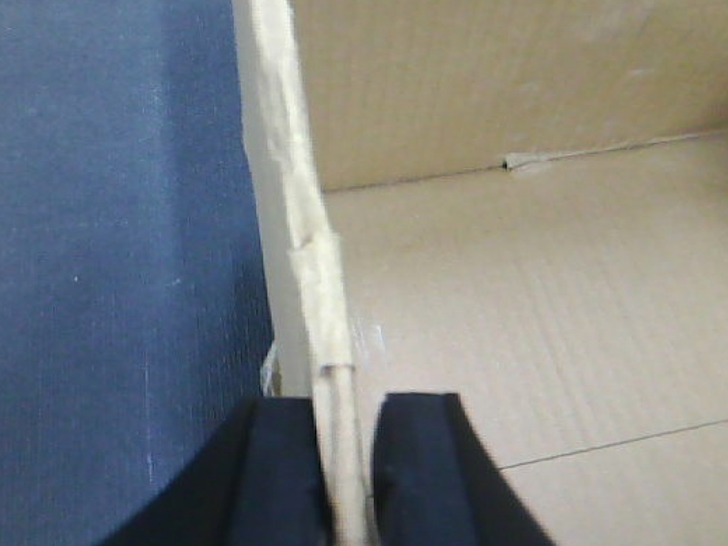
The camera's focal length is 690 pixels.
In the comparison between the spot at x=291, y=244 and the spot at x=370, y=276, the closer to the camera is the spot at x=291, y=244.
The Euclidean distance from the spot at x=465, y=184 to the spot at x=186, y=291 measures 159 millimetres.
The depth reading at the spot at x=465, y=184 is 370 millimetres.
